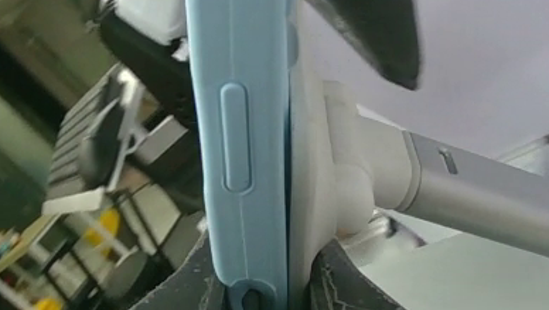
- distance camera the spot at column 493, row 228
Tell me briefly.
- About 135 millimeters.
- distance camera the spot at column 150, row 10
Tell me briefly.
- About 424 millimeters.
- distance camera the spot at column 24, row 166
Tell me briefly.
- About 5147 millimeters.
- distance camera the spot at column 105, row 21
Tell me briefly.
- About 440 millimeters.
- distance camera the spot at column 270, row 19
Tell me briefly.
- About 80 millimeters.
